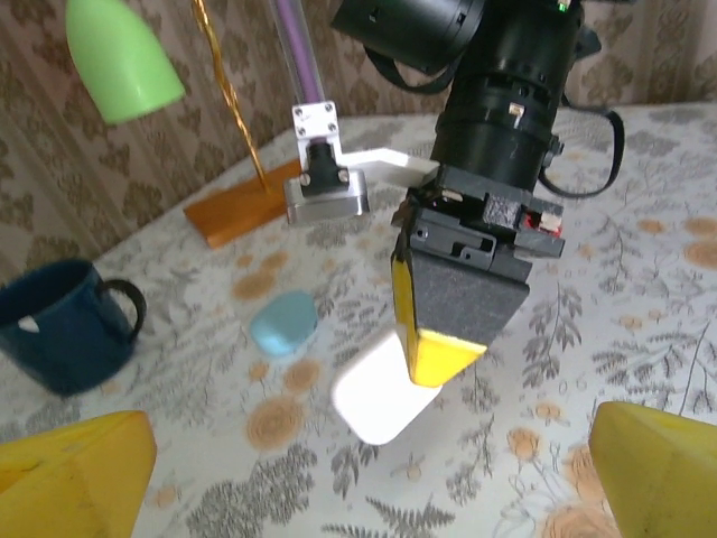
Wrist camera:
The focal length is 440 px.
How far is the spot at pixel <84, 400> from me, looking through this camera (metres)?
0.358 metres

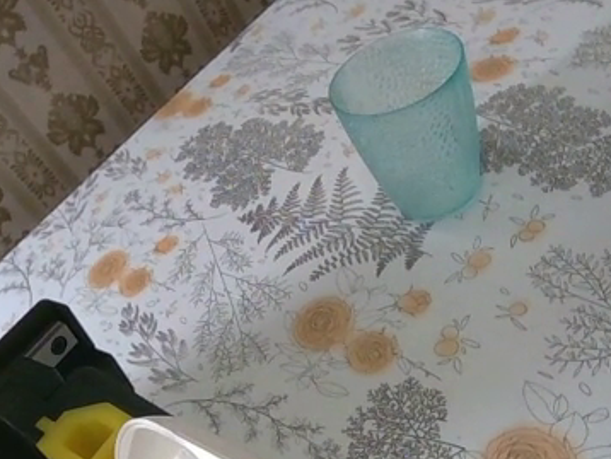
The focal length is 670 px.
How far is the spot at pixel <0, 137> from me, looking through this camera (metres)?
0.671 metres

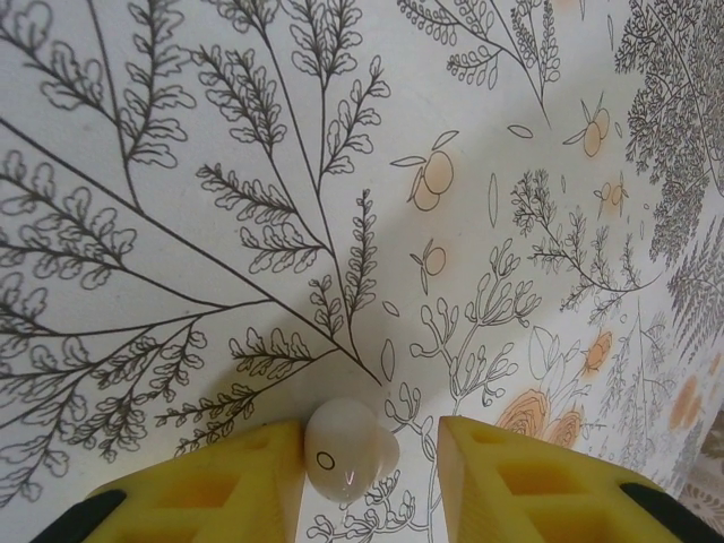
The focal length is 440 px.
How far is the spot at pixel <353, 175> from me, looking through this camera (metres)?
0.083 metres

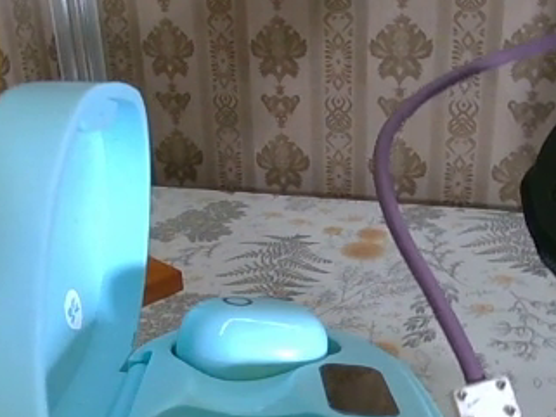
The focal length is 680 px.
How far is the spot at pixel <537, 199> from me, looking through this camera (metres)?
0.219 metres

